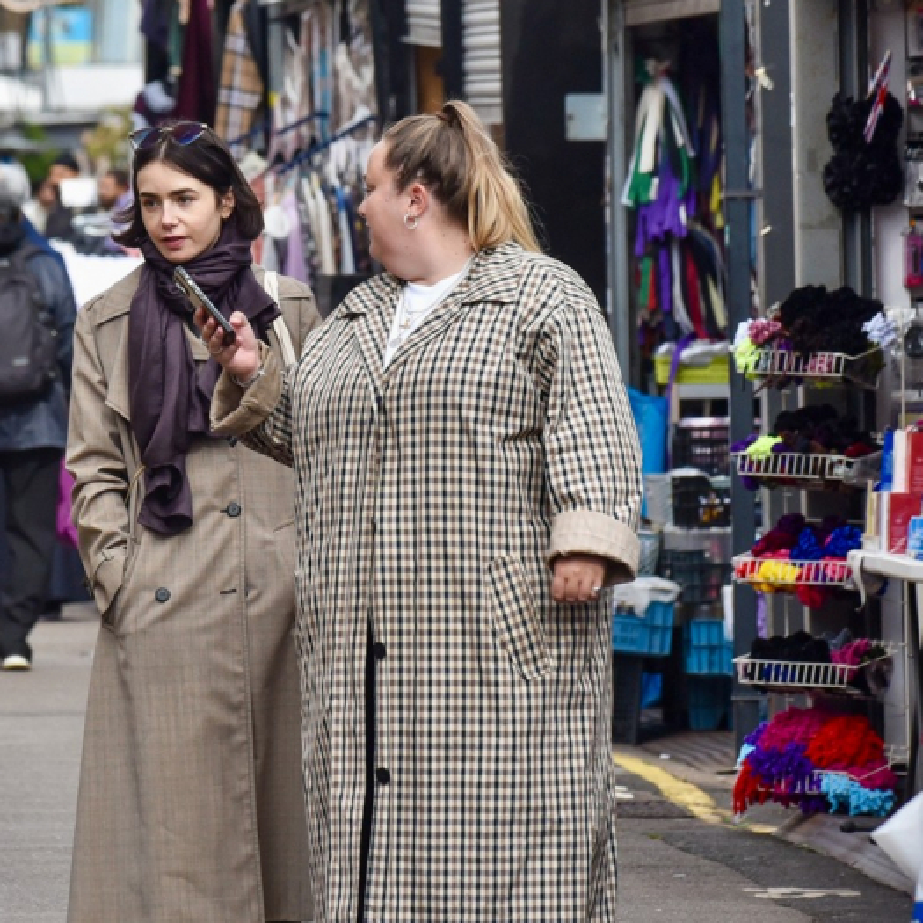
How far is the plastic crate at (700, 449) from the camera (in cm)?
1921.9
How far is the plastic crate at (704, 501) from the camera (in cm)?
1882.8
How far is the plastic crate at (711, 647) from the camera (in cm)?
1867.2
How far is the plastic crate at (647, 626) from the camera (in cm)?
1845.3
